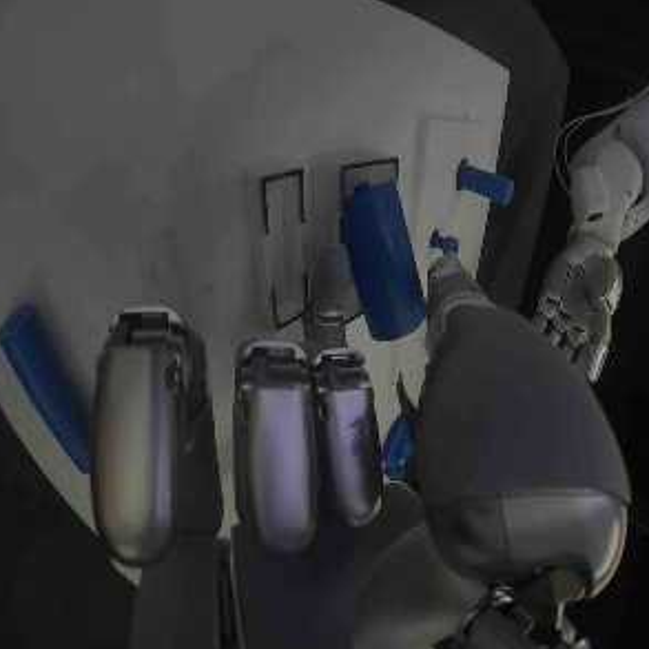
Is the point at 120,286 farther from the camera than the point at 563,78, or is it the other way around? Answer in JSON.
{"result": "point at 563,78"}
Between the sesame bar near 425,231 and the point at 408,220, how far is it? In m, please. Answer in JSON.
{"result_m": null}
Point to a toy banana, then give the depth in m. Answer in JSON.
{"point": null, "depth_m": null}
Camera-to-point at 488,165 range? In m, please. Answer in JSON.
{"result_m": 0.245}
